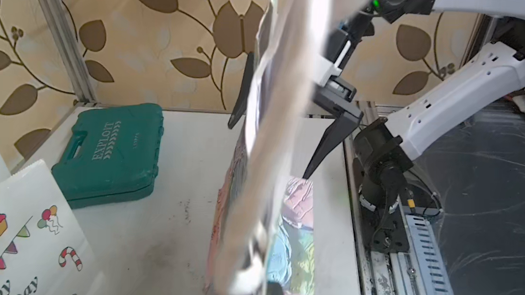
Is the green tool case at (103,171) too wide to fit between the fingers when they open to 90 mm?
Yes.
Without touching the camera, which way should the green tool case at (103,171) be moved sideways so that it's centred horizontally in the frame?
Right.
